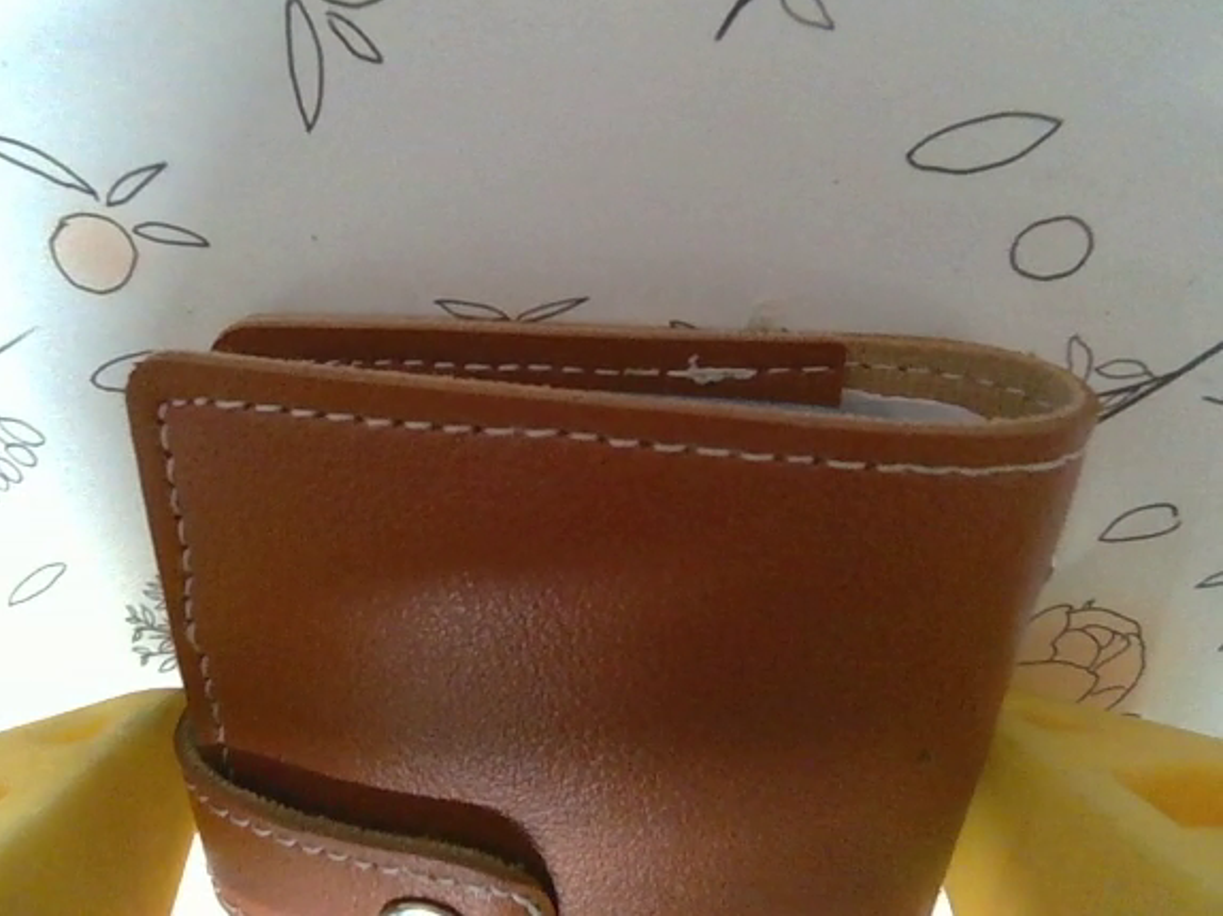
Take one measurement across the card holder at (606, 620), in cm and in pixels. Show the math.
Real size ~ 7.5 cm
Edge pixels: (169, 617), (1028, 617)
Size in pixels = 1028 - 169 = 859 px
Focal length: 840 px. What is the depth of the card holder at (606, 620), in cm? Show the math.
Depth = focal length * real size / size in pixels = 840 * 7.5 / 859 = 7.3 cm
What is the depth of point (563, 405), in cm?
6.3
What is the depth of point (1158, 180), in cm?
6.6
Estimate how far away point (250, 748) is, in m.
0.082
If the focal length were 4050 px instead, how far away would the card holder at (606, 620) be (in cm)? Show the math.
Depth = focal length * real size / size in pixels = 4050 * 7.5 / 859 = 35.4 cm
